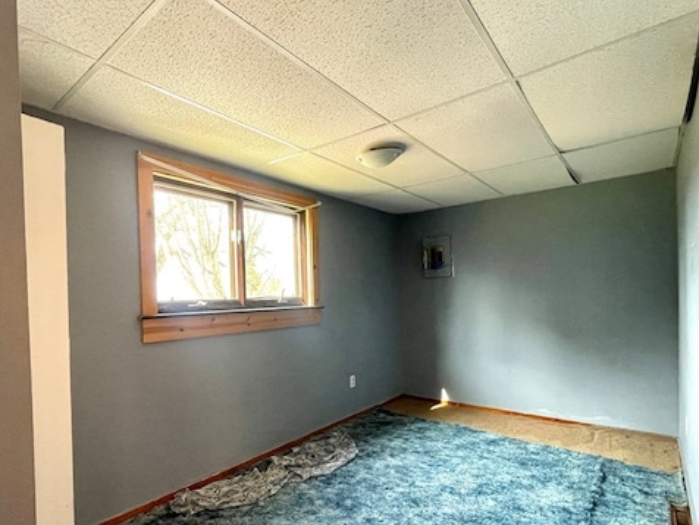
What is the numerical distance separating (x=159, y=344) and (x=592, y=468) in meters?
2.97

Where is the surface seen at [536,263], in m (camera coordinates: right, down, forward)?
(1.78, 0.04, 3.67)

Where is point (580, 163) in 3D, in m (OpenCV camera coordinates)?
(1.72, -0.71, 2.96)

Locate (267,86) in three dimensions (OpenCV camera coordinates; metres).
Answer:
(-0.37, -0.77, 1.70)

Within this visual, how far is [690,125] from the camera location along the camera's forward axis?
213cm

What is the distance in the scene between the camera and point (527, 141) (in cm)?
248

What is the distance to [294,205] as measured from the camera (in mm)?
3183

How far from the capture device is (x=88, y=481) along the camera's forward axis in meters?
1.76

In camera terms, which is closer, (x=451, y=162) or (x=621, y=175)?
(x=451, y=162)

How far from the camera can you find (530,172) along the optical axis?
3.12 meters

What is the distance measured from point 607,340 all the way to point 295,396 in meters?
2.74

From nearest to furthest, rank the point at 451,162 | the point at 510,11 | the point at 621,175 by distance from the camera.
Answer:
the point at 510,11 → the point at 451,162 → the point at 621,175

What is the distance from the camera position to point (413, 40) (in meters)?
1.46

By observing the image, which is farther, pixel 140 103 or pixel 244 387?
pixel 244 387

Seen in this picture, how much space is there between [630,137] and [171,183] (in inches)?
115

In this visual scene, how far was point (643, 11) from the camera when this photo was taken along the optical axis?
4.56 ft

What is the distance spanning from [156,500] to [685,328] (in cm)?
343

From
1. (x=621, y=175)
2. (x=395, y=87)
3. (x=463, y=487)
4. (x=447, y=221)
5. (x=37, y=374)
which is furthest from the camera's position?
(x=447, y=221)

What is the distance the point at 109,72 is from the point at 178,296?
51.0 inches

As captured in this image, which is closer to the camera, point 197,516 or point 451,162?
point 197,516

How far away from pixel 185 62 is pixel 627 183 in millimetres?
3472

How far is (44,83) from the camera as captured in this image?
1.59m

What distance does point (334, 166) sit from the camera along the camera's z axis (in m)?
2.77
